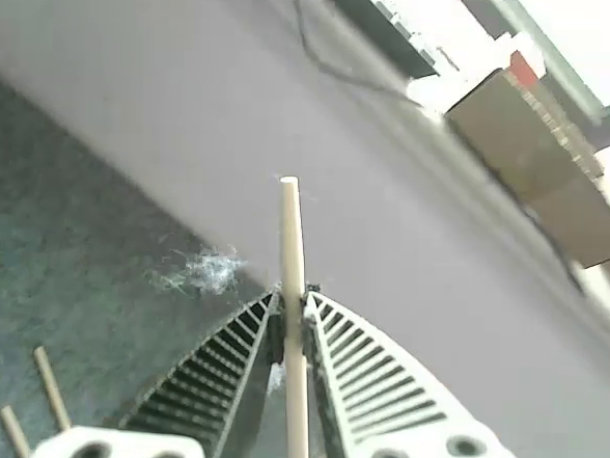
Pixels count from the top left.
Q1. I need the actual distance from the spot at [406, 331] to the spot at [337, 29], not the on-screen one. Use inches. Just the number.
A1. 13.4

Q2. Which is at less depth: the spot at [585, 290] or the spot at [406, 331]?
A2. spot at [585, 290]

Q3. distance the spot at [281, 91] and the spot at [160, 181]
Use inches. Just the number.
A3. 6.9

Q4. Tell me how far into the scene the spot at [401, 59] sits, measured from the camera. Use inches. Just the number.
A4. 13.8

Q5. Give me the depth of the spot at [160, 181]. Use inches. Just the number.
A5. 19.4

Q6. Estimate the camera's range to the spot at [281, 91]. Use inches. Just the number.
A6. 15.8

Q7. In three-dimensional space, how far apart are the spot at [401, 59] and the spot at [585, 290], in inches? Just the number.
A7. 10.1

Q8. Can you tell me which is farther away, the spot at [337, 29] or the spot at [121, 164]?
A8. spot at [121, 164]

